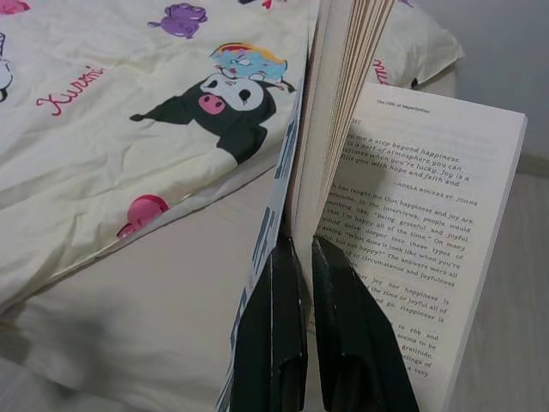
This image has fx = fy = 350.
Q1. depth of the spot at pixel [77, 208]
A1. Looks like 41.5 cm.

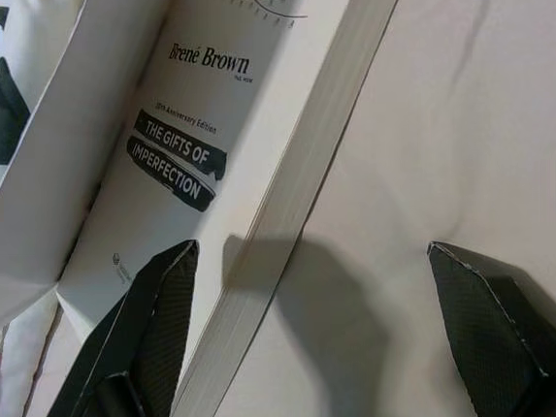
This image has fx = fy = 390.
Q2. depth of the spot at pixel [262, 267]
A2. Looks like 11.4 cm.

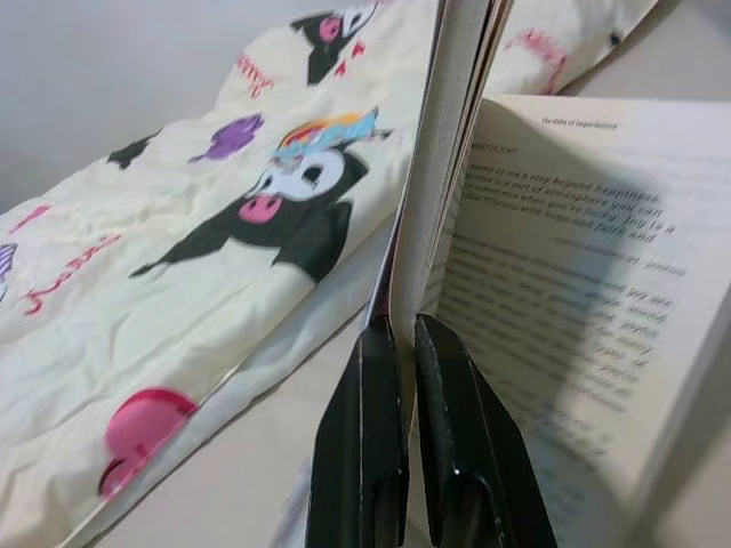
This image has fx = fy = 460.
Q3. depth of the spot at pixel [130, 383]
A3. Looks like 29.6 cm.

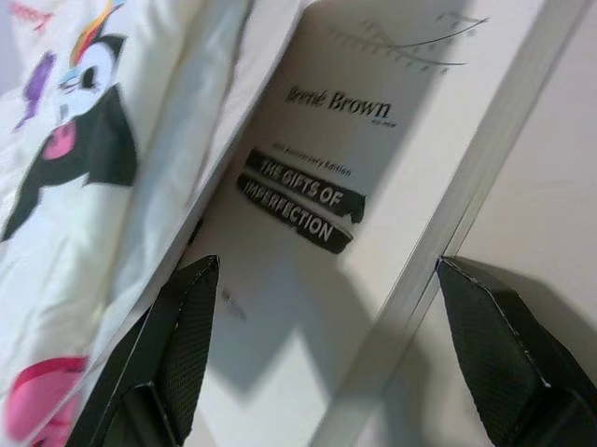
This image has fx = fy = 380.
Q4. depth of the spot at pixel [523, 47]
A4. Looks like 10.1 cm.

